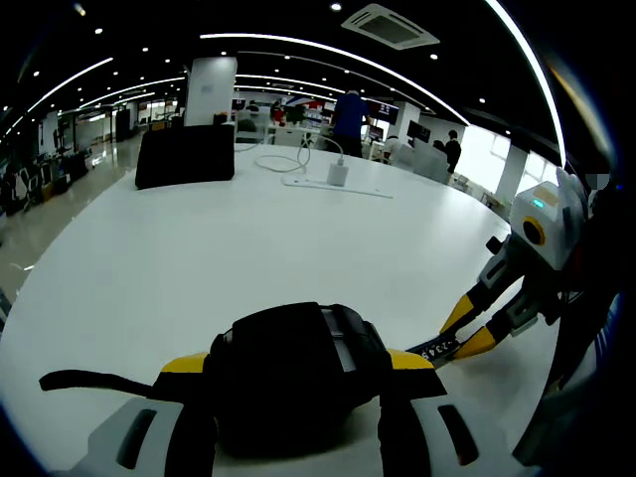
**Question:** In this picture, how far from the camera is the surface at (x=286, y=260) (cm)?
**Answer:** Around 23.4 cm.

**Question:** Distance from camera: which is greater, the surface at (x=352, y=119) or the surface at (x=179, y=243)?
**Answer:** The surface at (x=352, y=119).

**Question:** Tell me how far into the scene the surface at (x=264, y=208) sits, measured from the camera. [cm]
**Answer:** Around 33.0 cm.

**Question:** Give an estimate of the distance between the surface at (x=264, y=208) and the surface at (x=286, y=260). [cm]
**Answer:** Around 13.2 cm.

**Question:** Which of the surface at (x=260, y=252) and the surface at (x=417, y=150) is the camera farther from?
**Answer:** The surface at (x=417, y=150).

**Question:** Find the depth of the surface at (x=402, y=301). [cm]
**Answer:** Around 21.2 cm.

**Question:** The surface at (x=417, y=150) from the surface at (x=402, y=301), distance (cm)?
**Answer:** Around 157.8 cm.

